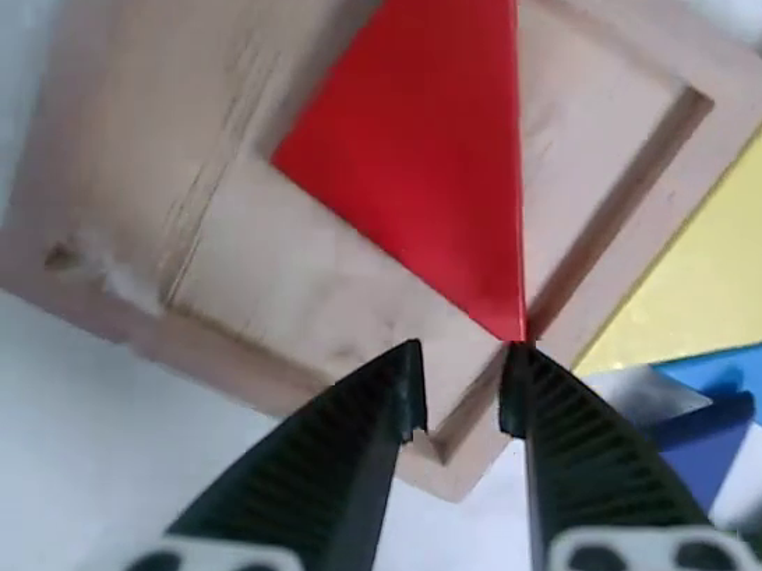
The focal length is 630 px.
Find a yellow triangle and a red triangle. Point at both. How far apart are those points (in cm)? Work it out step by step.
Yellow triangle: at (761, 232), depth ≈ 13.0 cm
Red triangle: at (426, 134), depth ≈ 12.7 cm
Difference across the image ≈ 7.1 cm
Depth difference = 13.0 - 12.7 = 0.3 cm
Distance = √(difference across the image² + depth difference²) = √(7.1² + 0.3²) = 7.1 cm
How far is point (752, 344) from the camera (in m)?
0.144
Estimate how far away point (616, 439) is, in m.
0.100
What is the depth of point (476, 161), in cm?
12.8
